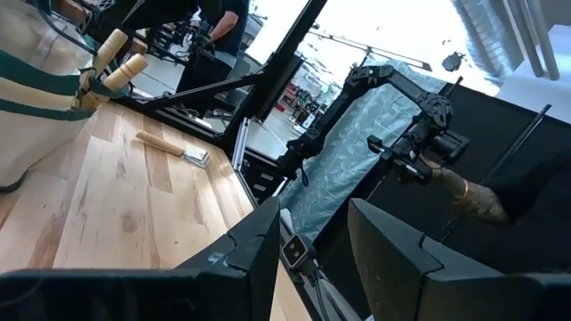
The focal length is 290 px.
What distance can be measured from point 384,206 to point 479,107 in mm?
910

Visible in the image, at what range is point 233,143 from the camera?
0.823 metres

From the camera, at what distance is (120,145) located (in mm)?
488

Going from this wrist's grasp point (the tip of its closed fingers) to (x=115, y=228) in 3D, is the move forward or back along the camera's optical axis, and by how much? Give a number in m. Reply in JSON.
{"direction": "forward", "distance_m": 0.220}

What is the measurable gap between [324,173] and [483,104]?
1.242 metres

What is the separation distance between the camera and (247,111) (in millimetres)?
795

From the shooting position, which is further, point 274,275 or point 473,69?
point 473,69

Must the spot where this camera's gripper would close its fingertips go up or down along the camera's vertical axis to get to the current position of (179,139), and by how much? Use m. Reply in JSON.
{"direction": "up", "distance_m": 0.075}

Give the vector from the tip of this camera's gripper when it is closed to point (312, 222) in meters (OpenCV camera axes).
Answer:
(0.206, 0.487, 2.355)

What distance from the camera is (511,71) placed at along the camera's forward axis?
3.099 meters

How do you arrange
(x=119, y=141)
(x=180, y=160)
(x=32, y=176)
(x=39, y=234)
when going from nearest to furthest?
(x=39, y=234), (x=32, y=176), (x=119, y=141), (x=180, y=160)

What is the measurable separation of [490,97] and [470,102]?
104 millimetres

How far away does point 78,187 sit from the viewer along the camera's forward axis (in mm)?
346

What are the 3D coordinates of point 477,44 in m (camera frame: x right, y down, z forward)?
(2.175, -1.360, 3.267)

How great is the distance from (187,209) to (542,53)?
12.569ft

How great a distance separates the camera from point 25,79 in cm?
24.3

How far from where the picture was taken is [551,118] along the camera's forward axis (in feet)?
4.971

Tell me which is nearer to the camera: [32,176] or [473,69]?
[32,176]

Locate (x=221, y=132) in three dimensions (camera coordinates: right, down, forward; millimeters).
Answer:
(-191, -89, 841)

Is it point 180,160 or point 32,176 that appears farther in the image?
point 180,160

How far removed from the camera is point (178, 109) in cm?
79.4

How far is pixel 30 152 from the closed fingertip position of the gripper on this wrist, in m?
0.321

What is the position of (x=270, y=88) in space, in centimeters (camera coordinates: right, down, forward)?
(-4.5, -20.1, 78.4)

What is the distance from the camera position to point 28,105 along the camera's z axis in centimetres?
25.7

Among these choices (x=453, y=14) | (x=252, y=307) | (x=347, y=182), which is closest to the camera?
(x=252, y=307)

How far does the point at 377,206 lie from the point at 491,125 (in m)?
0.919

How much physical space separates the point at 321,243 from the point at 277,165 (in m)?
1.791
